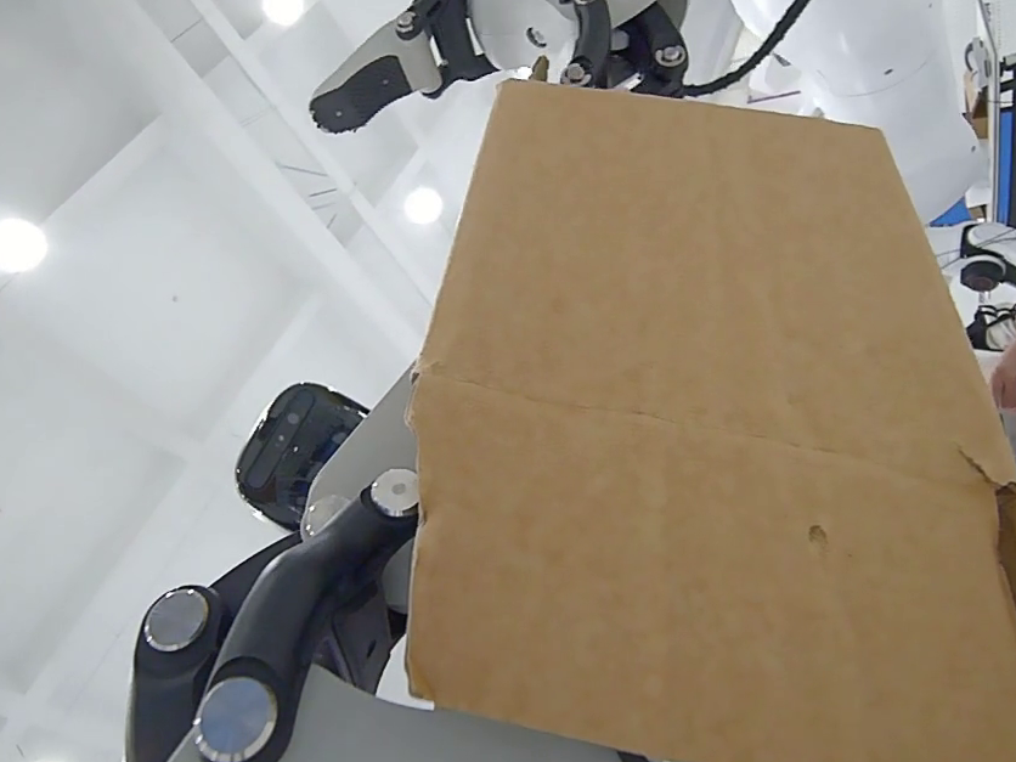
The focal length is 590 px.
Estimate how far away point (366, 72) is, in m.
0.215
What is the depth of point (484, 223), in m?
0.093
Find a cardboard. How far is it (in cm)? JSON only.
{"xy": [713, 453], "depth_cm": 6.8}
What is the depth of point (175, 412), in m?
3.555
